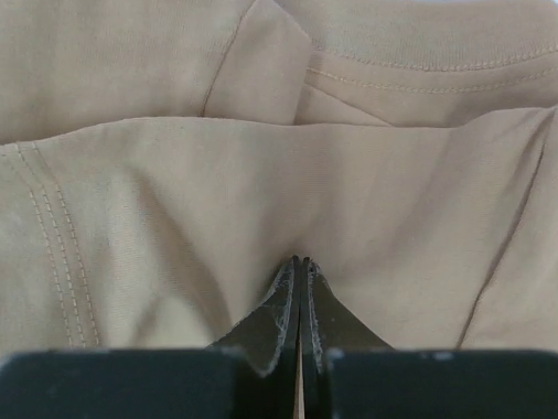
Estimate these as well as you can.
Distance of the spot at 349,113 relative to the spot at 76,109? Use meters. ~0.094 metres
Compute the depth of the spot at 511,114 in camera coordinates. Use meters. ~0.142 metres
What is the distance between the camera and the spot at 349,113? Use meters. ~0.148 metres
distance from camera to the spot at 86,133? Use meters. ~0.146 metres
